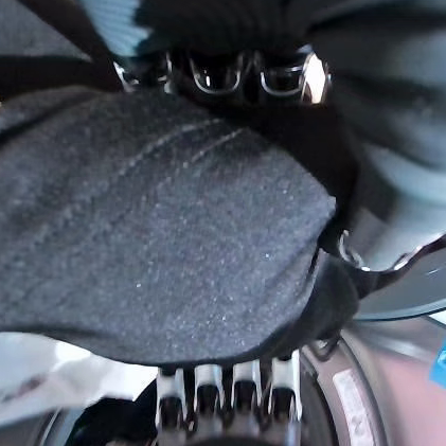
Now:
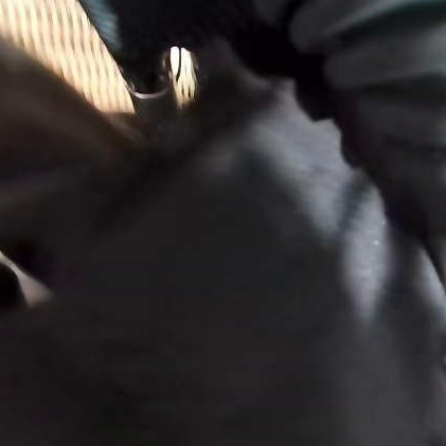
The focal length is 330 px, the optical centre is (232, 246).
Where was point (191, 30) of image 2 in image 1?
on the gripper
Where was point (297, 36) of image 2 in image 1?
on the gripper
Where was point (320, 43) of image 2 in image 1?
on the gripper
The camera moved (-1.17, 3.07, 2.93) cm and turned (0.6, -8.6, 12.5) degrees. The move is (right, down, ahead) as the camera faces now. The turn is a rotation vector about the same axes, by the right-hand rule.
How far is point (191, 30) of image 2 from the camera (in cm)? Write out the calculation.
Same point in image 1: it moves with the camera, so can't triangulate
Depth ≈ 8.5 cm
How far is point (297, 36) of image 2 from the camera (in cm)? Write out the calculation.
Same point in image 1: it moves with the camera, so can't triangulate
Depth ≈ 7.1 cm
